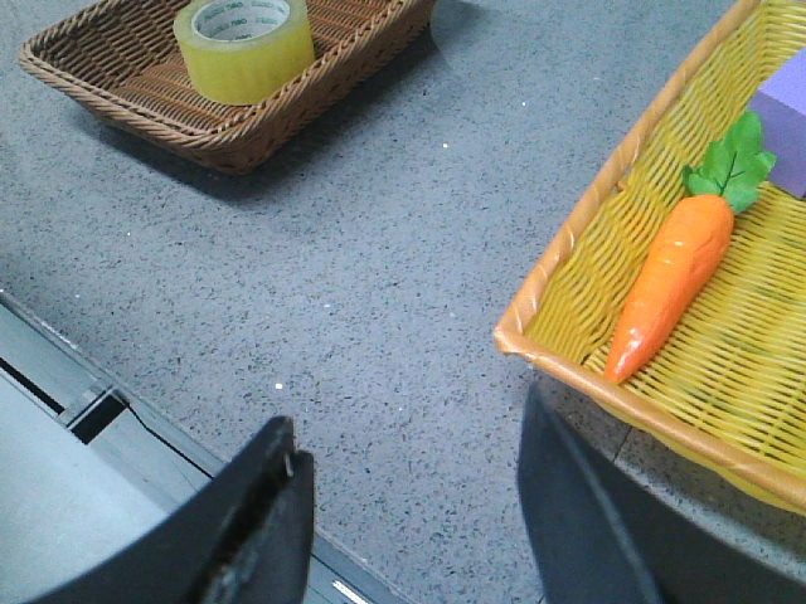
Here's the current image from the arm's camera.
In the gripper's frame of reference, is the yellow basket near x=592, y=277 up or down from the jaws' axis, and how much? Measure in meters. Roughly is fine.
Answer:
0.04 down
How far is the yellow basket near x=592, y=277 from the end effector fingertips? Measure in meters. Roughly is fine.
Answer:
0.25
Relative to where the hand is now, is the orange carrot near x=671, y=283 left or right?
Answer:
right
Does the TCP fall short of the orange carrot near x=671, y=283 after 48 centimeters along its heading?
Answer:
no
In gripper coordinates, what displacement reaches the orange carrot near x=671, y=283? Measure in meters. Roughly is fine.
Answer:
0.15 right / 0.05 down / 0.23 forward
